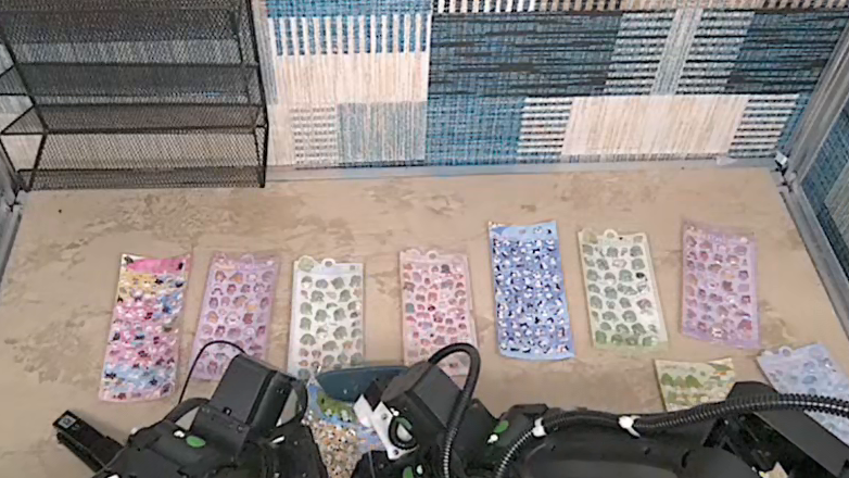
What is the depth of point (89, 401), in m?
1.00
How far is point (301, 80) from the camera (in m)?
1.15
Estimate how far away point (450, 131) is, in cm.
122.8
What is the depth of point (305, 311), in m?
1.07
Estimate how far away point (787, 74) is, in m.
1.16
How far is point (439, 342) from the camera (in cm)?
103.9
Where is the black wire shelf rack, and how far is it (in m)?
(88, 64), 1.121 m
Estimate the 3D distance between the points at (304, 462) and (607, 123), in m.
0.72
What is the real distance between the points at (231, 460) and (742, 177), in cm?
92.0
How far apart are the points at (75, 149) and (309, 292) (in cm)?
42.4
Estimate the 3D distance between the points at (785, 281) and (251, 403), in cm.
77.8
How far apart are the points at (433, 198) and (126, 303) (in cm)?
45.3
